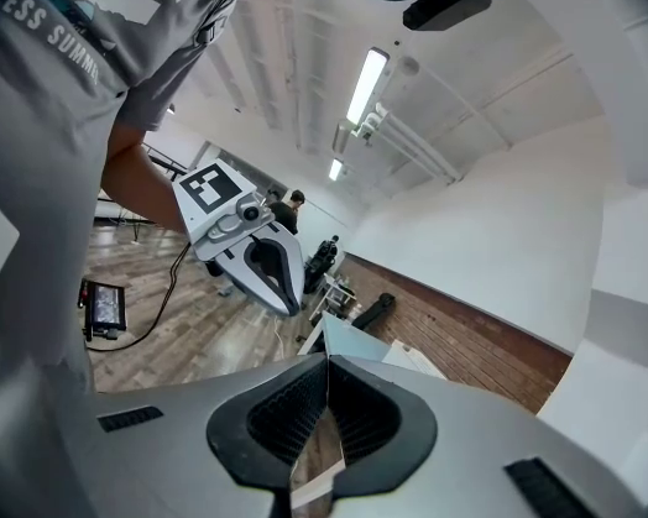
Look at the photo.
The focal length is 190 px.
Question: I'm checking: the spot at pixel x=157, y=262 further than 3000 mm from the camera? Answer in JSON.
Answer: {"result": false}

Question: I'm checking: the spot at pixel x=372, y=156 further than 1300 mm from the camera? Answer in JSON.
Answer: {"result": true}

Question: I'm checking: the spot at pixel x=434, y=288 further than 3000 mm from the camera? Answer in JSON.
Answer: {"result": false}

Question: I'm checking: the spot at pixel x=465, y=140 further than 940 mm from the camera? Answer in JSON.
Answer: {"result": true}

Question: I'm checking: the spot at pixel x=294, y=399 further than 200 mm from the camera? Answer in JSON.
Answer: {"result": false}

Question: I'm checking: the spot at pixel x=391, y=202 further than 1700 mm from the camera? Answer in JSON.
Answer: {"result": true}

